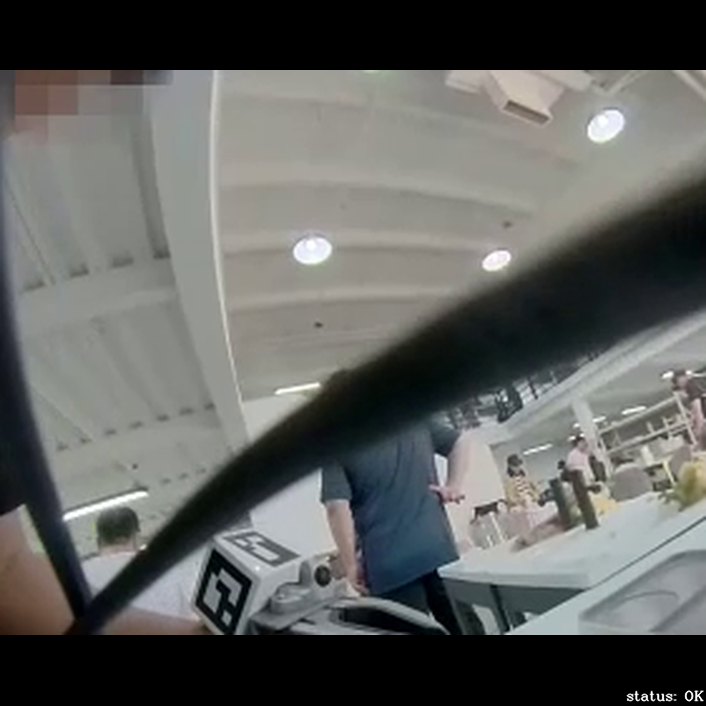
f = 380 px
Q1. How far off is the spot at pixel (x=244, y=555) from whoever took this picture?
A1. 28.6 cm.

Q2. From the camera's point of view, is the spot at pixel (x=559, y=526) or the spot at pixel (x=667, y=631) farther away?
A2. The spot at pixel (x=559, y=526).

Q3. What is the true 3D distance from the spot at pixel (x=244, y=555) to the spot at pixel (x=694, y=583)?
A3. 47.5 cm.

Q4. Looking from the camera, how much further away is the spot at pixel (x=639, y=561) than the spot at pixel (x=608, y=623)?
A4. 18.7 cm.

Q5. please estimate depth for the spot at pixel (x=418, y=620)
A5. 25.0 cm.

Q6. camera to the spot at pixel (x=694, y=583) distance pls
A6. 24.7 cm.

